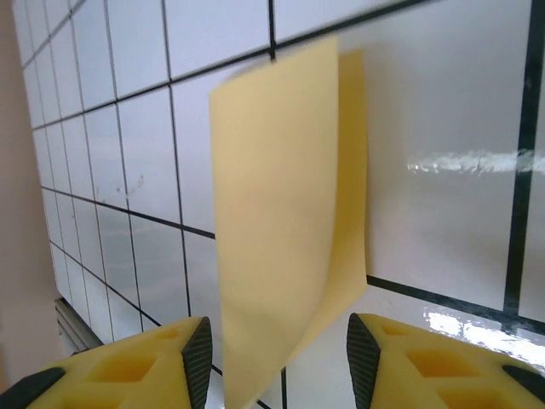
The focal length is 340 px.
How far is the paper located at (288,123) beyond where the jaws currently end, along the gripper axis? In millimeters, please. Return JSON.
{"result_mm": 76}
